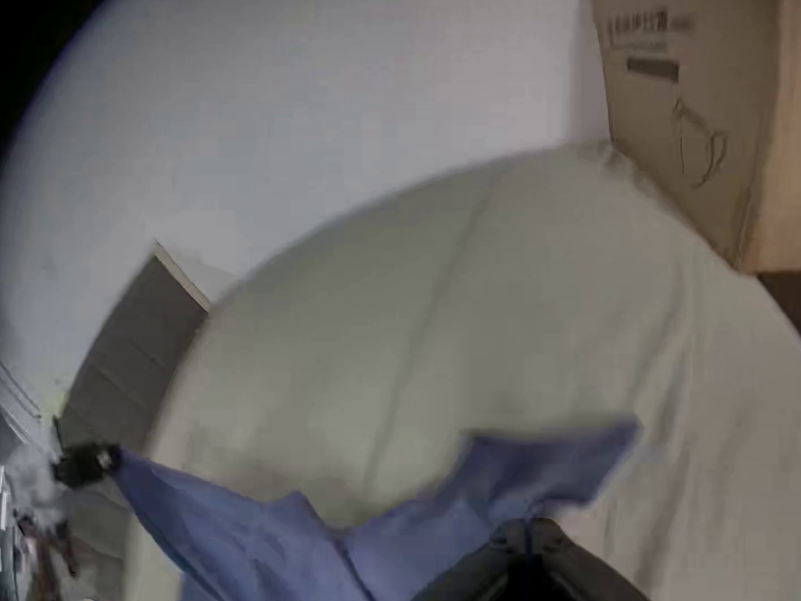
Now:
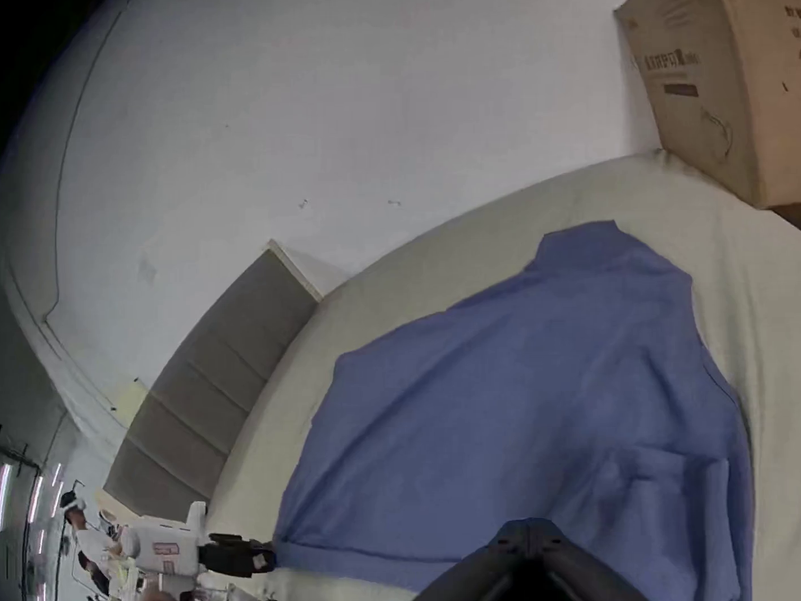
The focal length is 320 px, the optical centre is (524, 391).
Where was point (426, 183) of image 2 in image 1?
[312, 175]
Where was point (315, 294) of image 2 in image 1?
[203, 302]
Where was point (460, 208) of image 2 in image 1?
[351, 205]
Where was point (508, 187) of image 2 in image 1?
[410, 179]
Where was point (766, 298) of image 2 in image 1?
[727, 501]
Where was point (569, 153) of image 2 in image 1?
[489, 138]
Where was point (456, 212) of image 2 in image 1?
[347, 208]
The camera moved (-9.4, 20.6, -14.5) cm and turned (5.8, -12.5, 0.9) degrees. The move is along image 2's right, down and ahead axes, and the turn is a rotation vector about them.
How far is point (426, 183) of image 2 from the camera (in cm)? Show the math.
Same point in image 1: (312, 175)
Lens distortion: too large to triangulate
Depth by eye ≈ 92.4 cm
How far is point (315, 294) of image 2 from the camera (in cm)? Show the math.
Same point in image 1: (203, 302)
Lens distortion: too large to triangulate
Depth by eye ≈ 121.8 cm
